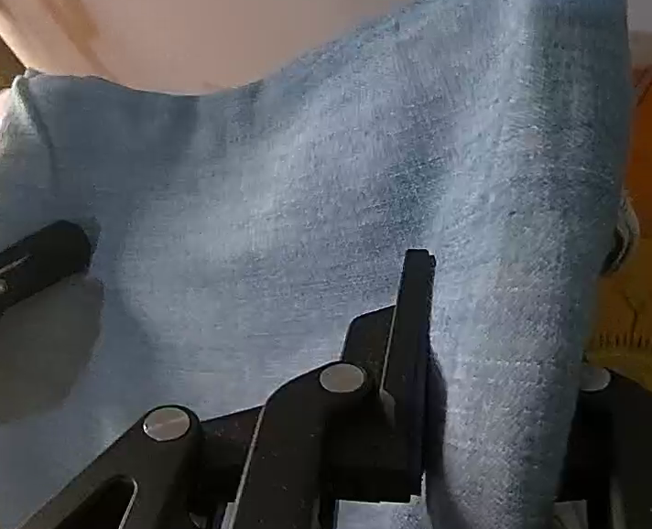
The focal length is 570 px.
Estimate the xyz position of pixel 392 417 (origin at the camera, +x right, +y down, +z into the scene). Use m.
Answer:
(0.009, 0.024, 0.084)

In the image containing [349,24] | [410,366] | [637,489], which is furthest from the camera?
[349,24]

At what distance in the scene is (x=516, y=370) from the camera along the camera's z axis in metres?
0.078

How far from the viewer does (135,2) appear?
0.280 metres

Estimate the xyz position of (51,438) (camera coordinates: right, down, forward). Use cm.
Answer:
(-9.4, 6.2, 16.8)

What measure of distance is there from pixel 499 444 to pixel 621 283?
0.437 feet

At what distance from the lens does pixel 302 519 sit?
0.064 metres

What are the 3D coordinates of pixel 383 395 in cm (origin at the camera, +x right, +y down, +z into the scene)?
(0.8, 2.1, 8.8)

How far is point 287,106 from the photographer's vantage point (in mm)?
168

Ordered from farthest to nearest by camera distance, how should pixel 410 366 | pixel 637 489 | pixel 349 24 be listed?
pixel 349 24, pixel 410 366, pixel 637 489

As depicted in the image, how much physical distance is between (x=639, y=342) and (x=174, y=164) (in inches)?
6.66

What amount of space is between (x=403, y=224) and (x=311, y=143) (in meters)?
0.042

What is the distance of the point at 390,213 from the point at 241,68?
204 millimetres

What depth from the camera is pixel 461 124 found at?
129 mm

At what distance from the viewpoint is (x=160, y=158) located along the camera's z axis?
19.2 cm

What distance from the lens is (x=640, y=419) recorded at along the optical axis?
0.242 ft

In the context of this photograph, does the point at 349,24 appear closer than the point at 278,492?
No

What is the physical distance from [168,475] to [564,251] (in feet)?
0.219

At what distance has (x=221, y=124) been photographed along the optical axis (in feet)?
0.596

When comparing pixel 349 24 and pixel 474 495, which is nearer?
pixel 474 495

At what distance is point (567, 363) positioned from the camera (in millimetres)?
76
